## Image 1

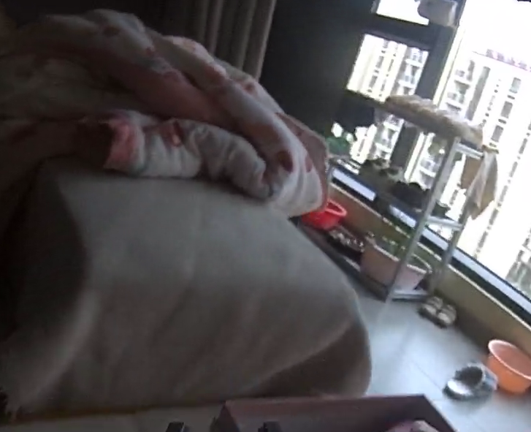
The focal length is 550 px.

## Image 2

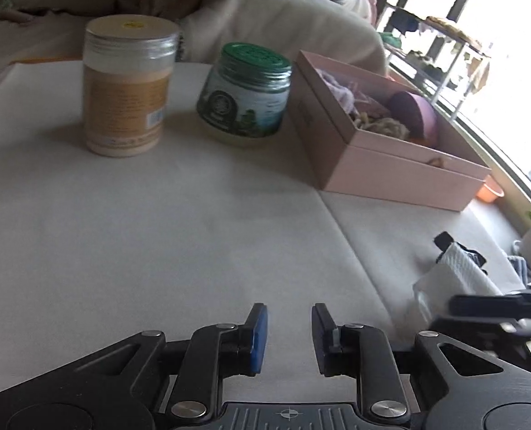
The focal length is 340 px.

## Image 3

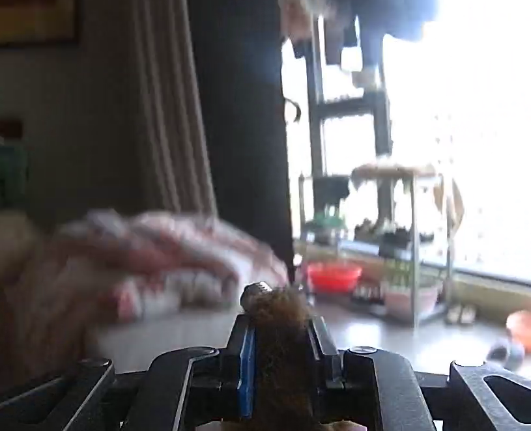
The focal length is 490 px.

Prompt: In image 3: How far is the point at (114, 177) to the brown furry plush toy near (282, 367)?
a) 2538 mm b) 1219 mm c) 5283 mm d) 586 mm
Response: b) 1219 mm

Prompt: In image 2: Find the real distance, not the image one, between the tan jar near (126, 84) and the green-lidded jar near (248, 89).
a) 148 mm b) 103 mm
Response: b) 103 mm

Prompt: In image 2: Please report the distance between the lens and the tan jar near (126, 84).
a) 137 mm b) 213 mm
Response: b) 213 mm

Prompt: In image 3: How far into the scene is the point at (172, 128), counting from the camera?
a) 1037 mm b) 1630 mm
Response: a) 1037 mm

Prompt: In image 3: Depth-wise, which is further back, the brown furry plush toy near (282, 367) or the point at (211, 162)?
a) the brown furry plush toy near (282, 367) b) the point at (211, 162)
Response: b) the point at (211, 162)

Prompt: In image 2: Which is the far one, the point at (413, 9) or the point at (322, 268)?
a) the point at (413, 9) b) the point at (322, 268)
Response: a) the point at (413, 9)

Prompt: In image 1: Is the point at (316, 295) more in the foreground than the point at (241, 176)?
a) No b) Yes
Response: b) Yes

